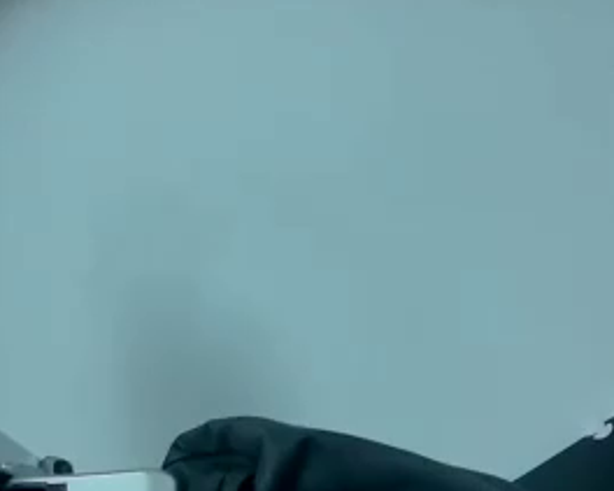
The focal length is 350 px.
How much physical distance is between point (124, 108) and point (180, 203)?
303 mm

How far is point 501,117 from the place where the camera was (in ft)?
2.16

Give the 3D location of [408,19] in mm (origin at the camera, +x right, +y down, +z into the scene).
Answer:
(228, -507, 736)

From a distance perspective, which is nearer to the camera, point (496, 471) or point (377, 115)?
point (496, 471)

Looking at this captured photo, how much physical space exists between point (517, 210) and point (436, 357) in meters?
0.31

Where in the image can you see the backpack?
(396, 473)

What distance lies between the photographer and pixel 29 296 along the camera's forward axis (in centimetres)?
65.7

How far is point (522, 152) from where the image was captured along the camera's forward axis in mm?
637

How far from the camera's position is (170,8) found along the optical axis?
81.7 cm

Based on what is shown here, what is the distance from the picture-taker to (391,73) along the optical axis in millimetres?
703

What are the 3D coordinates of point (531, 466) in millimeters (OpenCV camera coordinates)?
(409, 371, 493)

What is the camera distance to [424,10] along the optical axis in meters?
0.74

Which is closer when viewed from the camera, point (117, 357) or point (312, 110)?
point (117, 357)

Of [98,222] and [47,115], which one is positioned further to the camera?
[47,115]

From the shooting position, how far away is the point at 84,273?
657mm

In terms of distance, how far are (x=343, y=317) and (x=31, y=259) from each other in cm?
71.0

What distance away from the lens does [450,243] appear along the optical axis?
610 mm

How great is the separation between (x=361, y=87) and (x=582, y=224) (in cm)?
50.0
